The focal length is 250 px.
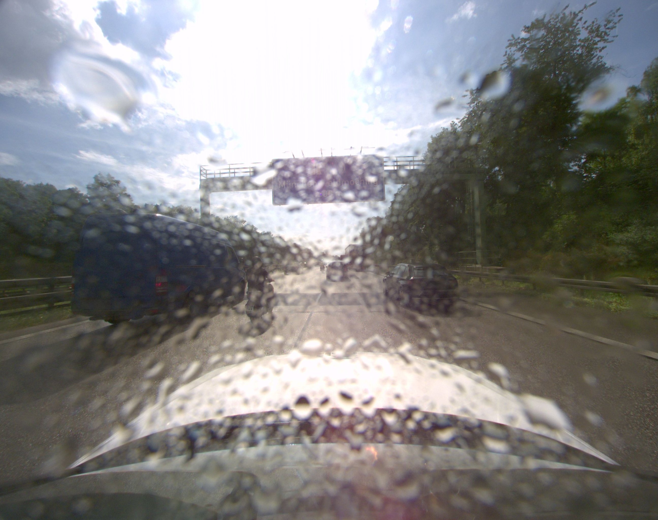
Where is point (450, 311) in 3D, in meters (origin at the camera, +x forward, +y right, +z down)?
(7.13, 3.37, 1.50)

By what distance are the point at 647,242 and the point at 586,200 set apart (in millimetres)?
6940

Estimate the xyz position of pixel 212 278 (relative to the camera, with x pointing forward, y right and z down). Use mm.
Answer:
(7351, -3628, 575)

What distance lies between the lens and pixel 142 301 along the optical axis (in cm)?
482

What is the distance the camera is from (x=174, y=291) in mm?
5664

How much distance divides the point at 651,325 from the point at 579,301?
2.94m

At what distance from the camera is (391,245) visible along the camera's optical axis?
55.9 m

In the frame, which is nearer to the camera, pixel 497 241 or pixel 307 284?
pixel 307 284

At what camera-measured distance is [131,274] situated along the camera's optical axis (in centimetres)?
479

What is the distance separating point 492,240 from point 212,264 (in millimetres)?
21047

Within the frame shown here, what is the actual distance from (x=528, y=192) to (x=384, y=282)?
22.0 m

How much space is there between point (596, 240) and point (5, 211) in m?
55.7

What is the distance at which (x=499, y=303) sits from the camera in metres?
8.30

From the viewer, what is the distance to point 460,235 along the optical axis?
25378 mm

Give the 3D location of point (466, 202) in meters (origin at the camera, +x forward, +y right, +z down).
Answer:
(31.25, 16.83, -7.04)

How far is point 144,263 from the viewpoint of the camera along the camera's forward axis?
16.0 ft

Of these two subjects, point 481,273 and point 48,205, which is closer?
point 481,273

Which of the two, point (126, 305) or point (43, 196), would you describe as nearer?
point (126, 305)

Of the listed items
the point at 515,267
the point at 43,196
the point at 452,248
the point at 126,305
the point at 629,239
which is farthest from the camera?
the point at 43,196

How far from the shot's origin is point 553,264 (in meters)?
13.1

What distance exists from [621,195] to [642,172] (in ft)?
4.35

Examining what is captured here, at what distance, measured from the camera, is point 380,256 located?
2301 inches

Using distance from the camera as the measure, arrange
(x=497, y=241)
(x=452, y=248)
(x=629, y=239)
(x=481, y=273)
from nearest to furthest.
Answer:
(x=629, y=239)
(x=481, y=273)
(x=497, y=241)
(x=452, y=248)
